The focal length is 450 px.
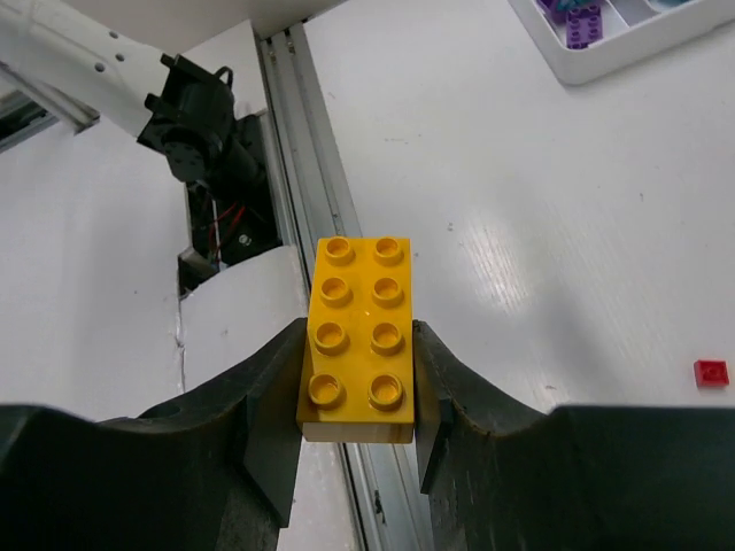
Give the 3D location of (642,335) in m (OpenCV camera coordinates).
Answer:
(0.196, 0.047, 0.330)

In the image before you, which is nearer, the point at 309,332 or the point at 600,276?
the point at 309,332

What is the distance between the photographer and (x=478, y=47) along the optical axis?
0.493m

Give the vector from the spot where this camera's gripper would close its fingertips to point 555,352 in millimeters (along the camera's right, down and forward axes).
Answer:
(143, 43, 197)

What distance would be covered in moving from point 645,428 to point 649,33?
47.5cm

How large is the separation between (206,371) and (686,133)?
1.590 feet

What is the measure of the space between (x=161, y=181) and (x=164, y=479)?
0.597m

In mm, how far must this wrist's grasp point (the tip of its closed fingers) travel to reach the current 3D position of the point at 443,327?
243

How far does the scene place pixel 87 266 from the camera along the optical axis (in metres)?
0.560

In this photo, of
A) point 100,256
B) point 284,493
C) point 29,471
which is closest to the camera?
point 29,471

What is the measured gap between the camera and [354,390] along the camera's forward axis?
12.0 cm

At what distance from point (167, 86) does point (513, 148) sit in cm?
31.8

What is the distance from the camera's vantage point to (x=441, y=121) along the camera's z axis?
470mm

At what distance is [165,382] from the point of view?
17.81 inches

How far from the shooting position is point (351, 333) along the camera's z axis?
13.1 cm

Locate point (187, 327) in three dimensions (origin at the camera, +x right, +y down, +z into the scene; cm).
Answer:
(-19.8, 5.8, 46.8)

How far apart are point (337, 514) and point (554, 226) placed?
0.294 meters

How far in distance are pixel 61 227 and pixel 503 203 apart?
58.1 cm

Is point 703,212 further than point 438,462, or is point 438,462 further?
point 703,212

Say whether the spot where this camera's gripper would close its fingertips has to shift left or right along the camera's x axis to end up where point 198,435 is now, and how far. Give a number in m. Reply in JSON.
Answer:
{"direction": "left", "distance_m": 0.017}

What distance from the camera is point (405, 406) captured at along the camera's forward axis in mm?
117

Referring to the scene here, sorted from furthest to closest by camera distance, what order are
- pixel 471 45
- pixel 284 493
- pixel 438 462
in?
pixel 471 45 → pixel 284 493 → pixel 438 462

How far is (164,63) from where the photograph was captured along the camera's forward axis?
384 mm

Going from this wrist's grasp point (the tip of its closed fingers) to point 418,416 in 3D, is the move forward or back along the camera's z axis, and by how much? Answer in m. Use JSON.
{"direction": "back", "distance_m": 0.040}

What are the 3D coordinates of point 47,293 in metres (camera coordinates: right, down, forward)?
(-0.418, 0.027, 0.565)

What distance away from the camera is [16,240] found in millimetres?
631

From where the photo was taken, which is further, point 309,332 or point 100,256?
point 100,256
